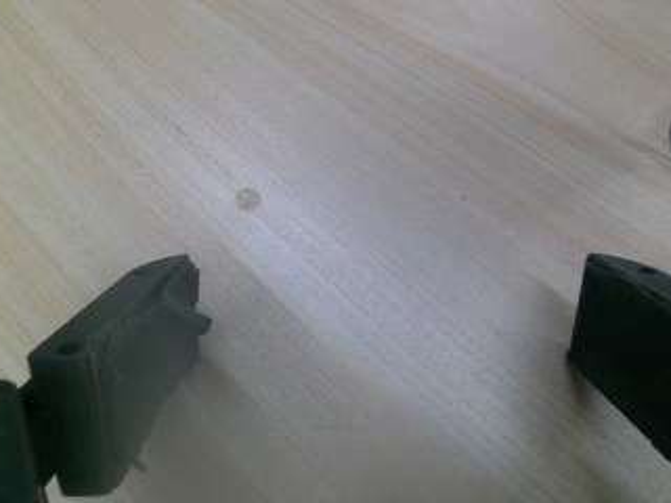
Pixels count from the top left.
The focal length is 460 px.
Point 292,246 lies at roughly 0.110 m from the camera.
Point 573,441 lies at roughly 0.091 m from the camera.
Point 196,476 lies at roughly 0.090 m from the camera.
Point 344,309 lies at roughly 0.103 m from the camera.
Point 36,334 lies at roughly 0.103 m from the camera.
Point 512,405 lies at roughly 0.094 m from the camera.
